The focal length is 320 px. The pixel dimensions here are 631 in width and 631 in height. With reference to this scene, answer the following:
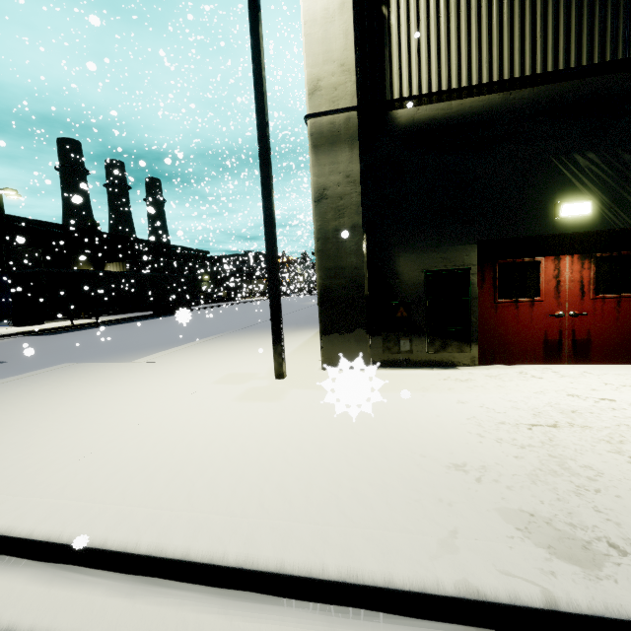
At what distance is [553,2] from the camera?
5.18m

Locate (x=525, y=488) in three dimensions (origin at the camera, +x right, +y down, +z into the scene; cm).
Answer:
(167, 138, 251)

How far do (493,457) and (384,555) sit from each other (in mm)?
1618

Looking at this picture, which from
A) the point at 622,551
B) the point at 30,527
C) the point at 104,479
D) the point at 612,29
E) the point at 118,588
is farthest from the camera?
the point at 612,29

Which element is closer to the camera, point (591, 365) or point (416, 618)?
point (416, 618)

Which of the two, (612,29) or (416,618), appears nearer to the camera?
(416,618)

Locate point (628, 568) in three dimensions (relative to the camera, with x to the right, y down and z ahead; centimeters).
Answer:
(174, 140, 175)

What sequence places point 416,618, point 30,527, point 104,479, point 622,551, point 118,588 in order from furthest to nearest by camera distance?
1. point 104,479
2. point 30,527
3. point 118,588
4. point 622,551
5. point 416,618

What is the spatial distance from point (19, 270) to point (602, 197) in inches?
1043

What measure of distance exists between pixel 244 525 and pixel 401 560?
108cm

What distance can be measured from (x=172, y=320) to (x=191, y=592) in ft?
81.2

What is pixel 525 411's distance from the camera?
12.8 feet

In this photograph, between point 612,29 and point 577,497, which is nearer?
point 577,497

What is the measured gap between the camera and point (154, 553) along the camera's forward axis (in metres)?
2.08

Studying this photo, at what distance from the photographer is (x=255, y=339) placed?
10.9m

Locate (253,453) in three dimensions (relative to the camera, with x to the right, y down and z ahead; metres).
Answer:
(-0.64, 1.43, 3.29)

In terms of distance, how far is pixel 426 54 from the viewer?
222 inches

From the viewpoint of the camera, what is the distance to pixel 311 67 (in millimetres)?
5848

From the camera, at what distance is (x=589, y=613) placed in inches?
61.9

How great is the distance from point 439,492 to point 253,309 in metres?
31.9

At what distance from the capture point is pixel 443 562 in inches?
72.5

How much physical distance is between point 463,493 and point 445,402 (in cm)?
193

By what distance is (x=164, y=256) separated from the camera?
54.5 metres
